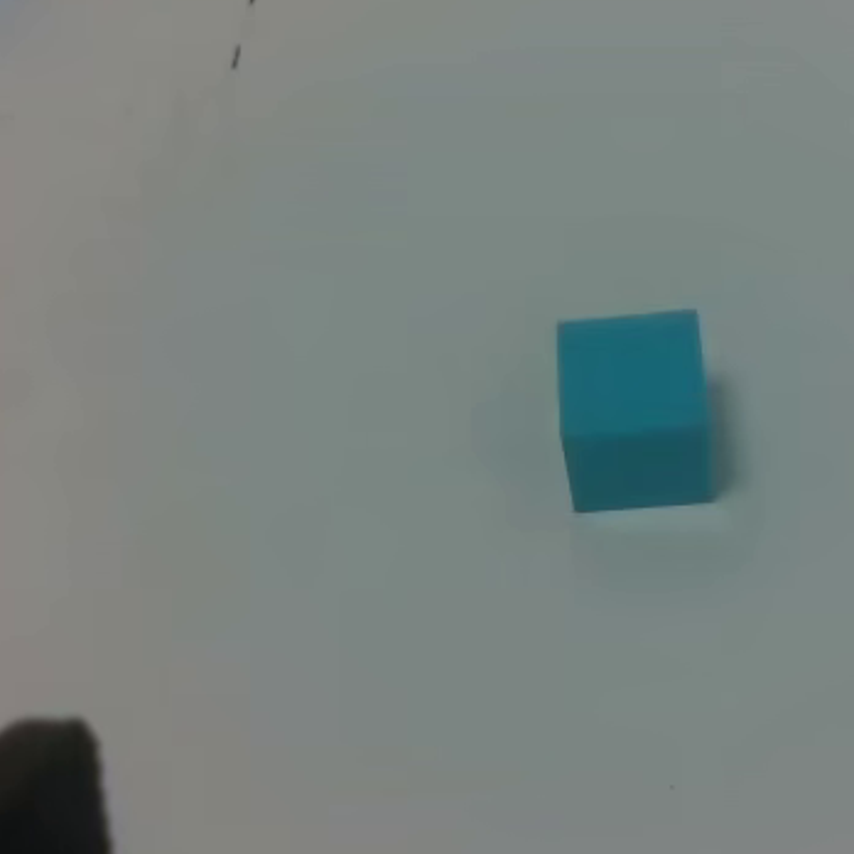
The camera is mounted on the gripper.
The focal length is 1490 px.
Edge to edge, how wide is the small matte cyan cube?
4.2 centimetres
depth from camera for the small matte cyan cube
40.8 centimetres
